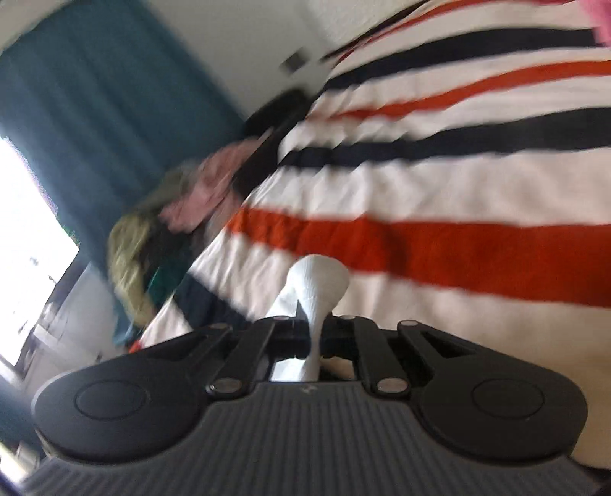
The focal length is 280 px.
- the striped bedspread at (439, 244) camera distance: 264 millimeters
- the surface at (115, 95) depth from viewpoint: 1167 millimeters
- the surface at (393, 204) vs the surface at (475, 340) farther: the surface at (393, 204)
- the surface at (175, 154) depth estimate: 1426 millimeters
- measured distance the surface at (439, 173) to the striped bedspread at (439, 244): 117 millimeters
- farther one between the surface at (201, 59) and the surface at (439, 173): the surface at (201, 59)
